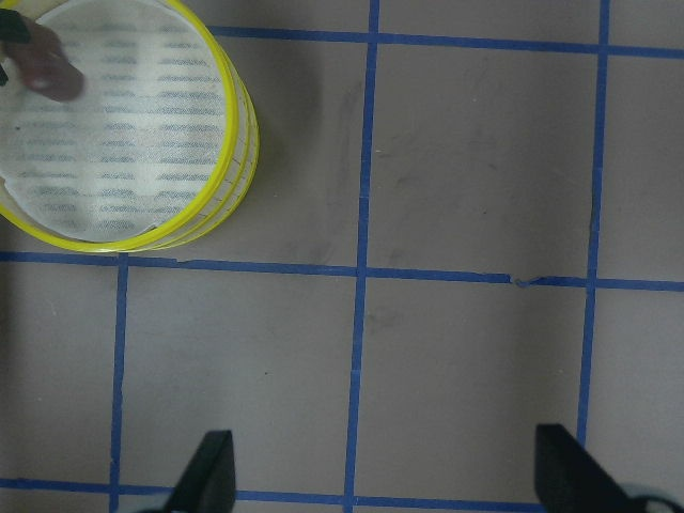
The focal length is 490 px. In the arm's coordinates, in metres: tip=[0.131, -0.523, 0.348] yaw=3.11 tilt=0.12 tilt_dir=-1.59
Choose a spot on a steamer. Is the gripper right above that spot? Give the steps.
Steamer: pixel (241, 118)
Spot straight below the gripper: (358, 323)
Offset right in the picture ≈ -0.094 m
Offset up in the picture ≈ 0.178 m
Picture right, in the arm's axes = (cos(yaw), sin(yaw)) = (cos(3.11), sin(3.11)) = (-1.000, 0.032)
Picture up, in the arm's axes = (-sin(yaw), cos(yaw)) = (-0.032, -1.000)
Move = offset right * picture right + offset up * picture up = -0.094 * (-1.000, 0.032) + 0.178 * (-0.032, -1.000) = (0.088, -0.181) m
Target = tip + move = (0.131, -0.523) + (0.088, -0.181) = (0.219, -0.704) m
Distance to move = sqrt(0.088^2 + (-0.181)^2) = 0.201 m
Lined up (within 0.02 m)? 0.201 >= 0.02, so no
